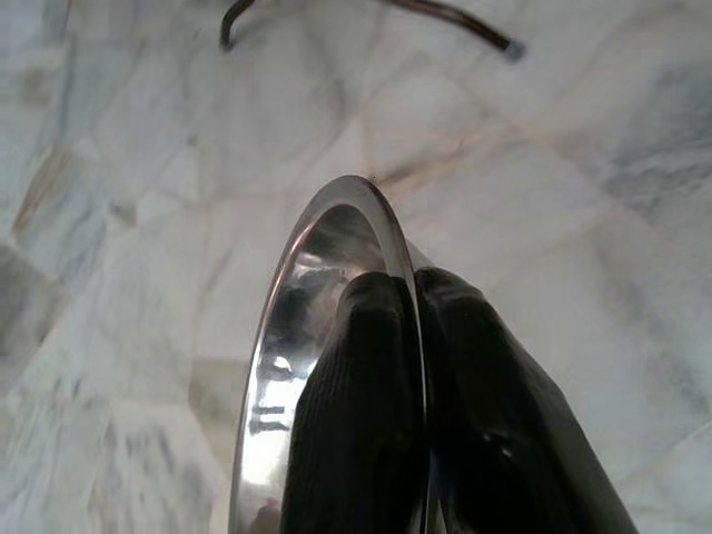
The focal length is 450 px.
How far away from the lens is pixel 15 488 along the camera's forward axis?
3.381ft

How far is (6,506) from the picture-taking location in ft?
3.383

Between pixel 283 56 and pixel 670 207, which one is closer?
pixel 670 207

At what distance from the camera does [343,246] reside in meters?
0.178

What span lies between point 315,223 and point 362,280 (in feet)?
0.311

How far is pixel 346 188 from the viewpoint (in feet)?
0.496

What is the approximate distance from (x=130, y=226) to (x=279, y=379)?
0.951 meters

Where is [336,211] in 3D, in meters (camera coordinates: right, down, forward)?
(-0.008, -0.020, 0.161)

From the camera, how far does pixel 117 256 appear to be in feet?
3.349

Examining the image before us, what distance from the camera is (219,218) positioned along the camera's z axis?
2.981 ft

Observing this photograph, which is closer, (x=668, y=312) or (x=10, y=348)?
(x=668, y=312)

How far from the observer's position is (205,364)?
864mm

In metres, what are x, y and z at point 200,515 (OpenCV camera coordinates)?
(-0.290, 0.451, 0.812)

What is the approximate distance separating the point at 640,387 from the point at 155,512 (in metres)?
0.860

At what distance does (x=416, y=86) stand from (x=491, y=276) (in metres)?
0.371

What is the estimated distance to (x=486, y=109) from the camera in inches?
28.42

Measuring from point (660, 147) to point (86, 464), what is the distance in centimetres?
119.8

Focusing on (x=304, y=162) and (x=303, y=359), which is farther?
(x=304, y=162)

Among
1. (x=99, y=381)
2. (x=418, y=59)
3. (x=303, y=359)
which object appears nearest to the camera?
(x=303, y=359)

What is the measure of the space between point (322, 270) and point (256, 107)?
821mm

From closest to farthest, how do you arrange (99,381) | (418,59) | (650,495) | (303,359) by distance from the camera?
(303,359) → (650,495) → (418,59) → (99,381)

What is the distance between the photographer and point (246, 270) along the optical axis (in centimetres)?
85.9

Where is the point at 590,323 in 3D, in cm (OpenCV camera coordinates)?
(30.7, 7.4, 59.8)
